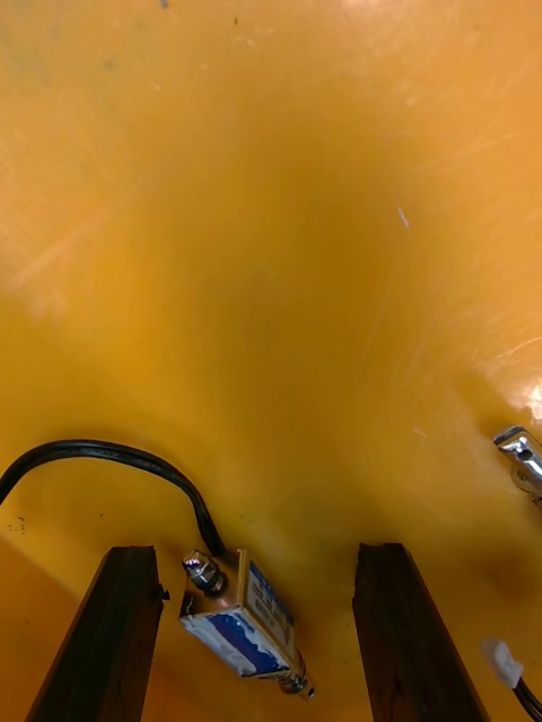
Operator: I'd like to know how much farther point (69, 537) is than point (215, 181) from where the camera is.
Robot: 39 millimeters
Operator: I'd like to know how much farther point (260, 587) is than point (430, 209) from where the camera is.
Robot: 36 millimeters
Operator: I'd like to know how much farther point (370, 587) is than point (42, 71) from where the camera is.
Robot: 25 millimeters
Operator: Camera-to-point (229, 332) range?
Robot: 78 millimeters
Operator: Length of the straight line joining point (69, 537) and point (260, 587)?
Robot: 47 millimeters
